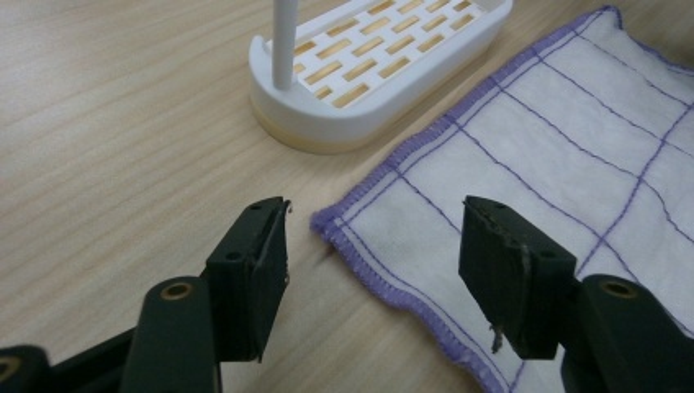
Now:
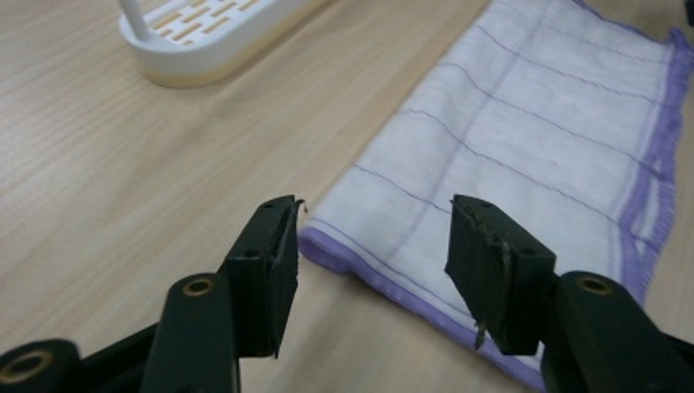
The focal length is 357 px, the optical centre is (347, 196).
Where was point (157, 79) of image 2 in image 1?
[281, 134]
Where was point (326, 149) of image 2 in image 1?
hidden
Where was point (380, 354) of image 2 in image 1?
out of view
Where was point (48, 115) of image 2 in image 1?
[135, 161]
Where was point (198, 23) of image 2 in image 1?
[338, 63]
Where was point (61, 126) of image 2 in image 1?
[151, 183]
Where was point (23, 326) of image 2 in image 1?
out of view
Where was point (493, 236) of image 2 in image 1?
on the gripper
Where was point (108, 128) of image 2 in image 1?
[213, 198]
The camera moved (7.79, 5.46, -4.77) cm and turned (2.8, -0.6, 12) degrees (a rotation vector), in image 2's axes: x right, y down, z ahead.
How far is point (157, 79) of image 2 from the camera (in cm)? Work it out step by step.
In image 1: (281, 134)
Lens distortion: small
Corrected for the turn = (281, 134) rotated by (-2.8, 0.6, -12) degrees = (276, 166)
Parallax in x = 276 - 157 = 119 px
Pixels from centre = 276 - 347 = -71 px
Depth = (focal length * move right - pixels from centre * move ahead) / parallax = (357 * 7.79 - (-71) * (-4.77)) / 119 = (2781.03 - 338.67) / 119 = 2442.36 / 119 = 20.5 cm
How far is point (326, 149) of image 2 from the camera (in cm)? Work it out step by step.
In image 1: hidden, so can't triangulate
Depth by eye: about 18.8 cm
